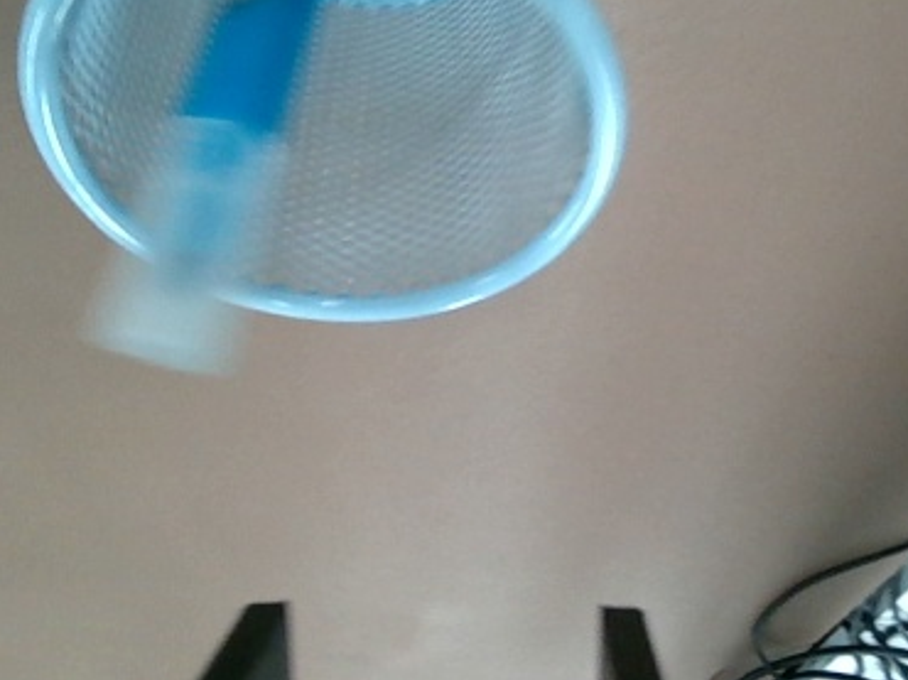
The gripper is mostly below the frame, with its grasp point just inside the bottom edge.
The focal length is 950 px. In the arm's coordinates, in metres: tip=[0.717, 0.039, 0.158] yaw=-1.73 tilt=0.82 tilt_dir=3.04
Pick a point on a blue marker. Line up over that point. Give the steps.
Blue marker: pixel (253, 42)
Where the gripper would land: (430, 82)
Offset right in the picture ~ -0.024 m
Offset up in the picture ~ 0.074 m
Picture right, in the arm's axes = (cos(yaw), sin(yaw)) = (cos(-1.73), sin(-1.73)) = (-0.159, -0.987)
Picture up, in the arm's axes = (-sin(yaw), cos(yaw)) = (0.987, -0.159)
Move = offset right * picture right + offset up * picture up = -0.024 * (-0.159, -0.987) + 0.074 * (0.987, -0.159) = (0.077, 0.012) m
New position = tip + move = (0.717, 0.039) + (0.077, 0.012) = (0.794, 0.051) m
Length of the move = sqrt(0.077**2 + 0.012**2) = 0.078 m
Lined up before the move (within 0.02 m)? 0.078 >= 0.02, so no
